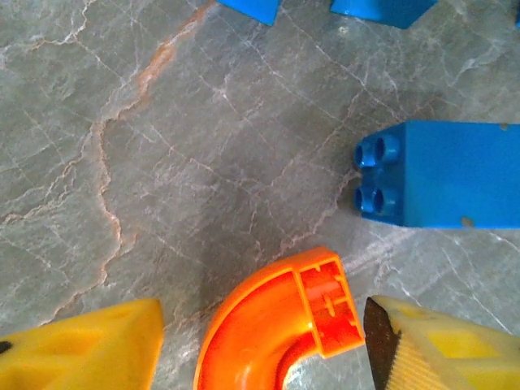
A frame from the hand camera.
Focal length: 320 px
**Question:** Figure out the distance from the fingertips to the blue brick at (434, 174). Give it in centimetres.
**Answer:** 6.6cm

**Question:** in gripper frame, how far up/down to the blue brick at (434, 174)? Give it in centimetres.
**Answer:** up by 3.7cm

